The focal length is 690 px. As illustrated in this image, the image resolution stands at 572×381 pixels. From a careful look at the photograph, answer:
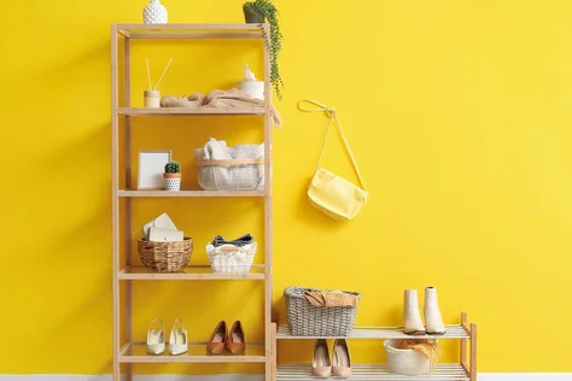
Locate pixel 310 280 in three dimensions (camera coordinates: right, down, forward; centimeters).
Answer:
(13, 45, 346)

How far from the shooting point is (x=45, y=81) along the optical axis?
11.3ft

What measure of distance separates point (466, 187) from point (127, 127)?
68.0 inches

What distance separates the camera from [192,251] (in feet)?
11.3

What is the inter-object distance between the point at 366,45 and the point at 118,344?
186 centimetres

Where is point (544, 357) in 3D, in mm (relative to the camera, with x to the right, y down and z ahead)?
(1307, 844, 3445)

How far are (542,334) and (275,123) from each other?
67.5 inches

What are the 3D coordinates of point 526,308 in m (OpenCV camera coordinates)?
(1.22, 0.59, 3.44)

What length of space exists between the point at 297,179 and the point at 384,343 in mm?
916

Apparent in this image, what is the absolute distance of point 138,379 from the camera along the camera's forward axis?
348 cm

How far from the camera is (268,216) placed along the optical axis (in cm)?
317

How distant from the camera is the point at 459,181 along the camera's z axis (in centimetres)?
343

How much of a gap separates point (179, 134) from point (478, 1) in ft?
5.37

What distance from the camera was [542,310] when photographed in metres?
3.44

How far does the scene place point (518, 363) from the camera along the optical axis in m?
3.45

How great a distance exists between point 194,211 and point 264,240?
0.41 meters

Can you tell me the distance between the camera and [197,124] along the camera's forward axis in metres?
3.45

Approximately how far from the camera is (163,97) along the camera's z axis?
336 cm
